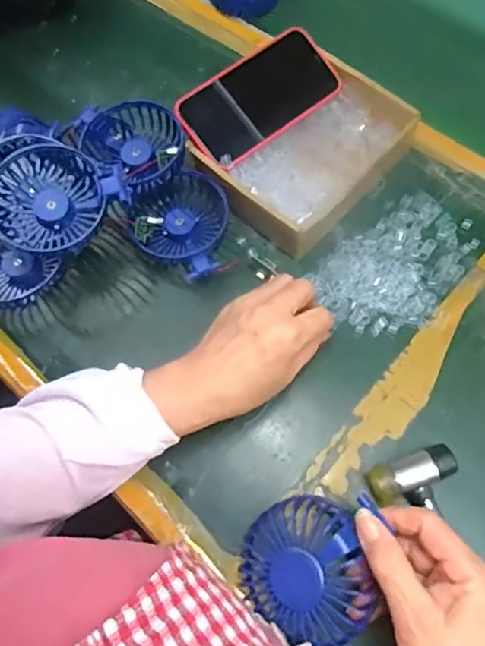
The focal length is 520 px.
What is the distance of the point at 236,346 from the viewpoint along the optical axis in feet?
1.219

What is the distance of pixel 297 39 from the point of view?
46.5 cm

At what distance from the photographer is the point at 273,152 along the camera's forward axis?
47.2 centimetres

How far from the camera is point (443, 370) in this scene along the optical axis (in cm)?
42.4

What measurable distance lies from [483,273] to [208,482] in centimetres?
28.8

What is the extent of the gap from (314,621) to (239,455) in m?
0.120

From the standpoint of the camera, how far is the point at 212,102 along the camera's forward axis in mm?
459

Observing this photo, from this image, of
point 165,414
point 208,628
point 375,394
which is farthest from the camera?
point 375,394

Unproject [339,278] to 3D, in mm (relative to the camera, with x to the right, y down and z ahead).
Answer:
(84, -39, 447)

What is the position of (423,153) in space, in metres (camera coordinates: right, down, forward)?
(0.173, -0.163, 0.485)

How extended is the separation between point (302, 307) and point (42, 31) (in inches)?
18.60

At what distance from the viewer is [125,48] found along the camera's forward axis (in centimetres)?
57.6

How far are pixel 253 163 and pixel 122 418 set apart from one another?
248mm

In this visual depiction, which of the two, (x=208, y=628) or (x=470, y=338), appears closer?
(x=208, y=628)

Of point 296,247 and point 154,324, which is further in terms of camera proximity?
point 154,324

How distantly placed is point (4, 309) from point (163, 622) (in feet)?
0.998

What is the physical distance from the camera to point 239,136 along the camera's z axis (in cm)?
46.3

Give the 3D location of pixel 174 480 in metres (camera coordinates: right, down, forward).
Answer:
(-0.051, 0.117, 0.410)

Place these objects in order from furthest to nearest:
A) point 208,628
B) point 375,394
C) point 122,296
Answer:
point 122,296 > point 375,394 > point 208,628

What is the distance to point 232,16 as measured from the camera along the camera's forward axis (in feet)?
1.869

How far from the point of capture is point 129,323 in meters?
0.502

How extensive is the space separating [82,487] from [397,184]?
367 millimetres

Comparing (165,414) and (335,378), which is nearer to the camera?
(165,414)
